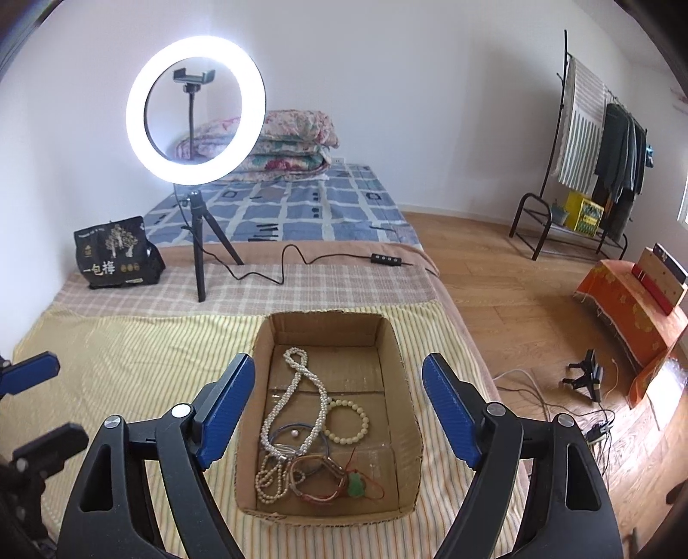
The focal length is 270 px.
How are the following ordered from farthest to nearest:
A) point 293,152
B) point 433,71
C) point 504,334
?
point 433,71
point 293,152
point 504,334

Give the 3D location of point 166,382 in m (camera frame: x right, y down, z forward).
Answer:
(-0.248, 0.139, 0.304)

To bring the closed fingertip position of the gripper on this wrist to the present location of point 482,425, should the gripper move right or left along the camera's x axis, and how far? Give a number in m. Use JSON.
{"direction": "right", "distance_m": 0.044}

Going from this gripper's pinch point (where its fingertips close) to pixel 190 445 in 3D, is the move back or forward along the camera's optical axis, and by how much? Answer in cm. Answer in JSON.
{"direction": "back", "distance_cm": 6.9}

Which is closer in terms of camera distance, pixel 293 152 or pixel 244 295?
pixel 244 295

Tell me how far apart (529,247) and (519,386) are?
4.161 feet

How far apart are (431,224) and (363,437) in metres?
1.558

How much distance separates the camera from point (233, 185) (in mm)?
1047

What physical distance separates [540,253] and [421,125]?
3.910 feet

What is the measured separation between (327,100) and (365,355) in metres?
1.499

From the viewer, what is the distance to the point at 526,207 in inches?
59.70

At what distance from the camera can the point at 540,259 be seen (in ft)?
4.574

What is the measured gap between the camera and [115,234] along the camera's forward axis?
0.404 metres

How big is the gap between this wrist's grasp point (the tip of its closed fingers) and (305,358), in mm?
234

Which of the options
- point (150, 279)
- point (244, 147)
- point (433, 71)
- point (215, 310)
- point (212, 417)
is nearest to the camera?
point (212, 417)

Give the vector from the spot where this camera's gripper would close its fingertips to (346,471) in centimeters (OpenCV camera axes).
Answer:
(0.8, 16.5, 10.9)

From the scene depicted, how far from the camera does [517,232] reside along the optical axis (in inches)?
65.00

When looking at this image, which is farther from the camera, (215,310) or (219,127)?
(219,127)

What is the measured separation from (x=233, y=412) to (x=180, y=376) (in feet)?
1.014

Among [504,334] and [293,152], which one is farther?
[293,152]

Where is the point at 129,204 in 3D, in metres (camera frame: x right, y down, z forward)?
(-0.777, -0.302, 0.720)

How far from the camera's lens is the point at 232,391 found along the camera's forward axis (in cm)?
8.9

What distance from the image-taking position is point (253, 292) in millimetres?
479

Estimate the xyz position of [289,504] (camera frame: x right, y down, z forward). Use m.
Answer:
(-0.051, 0.227, 0.204)

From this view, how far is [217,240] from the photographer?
65.1cm

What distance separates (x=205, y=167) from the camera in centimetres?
36.0

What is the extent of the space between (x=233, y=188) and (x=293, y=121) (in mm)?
379
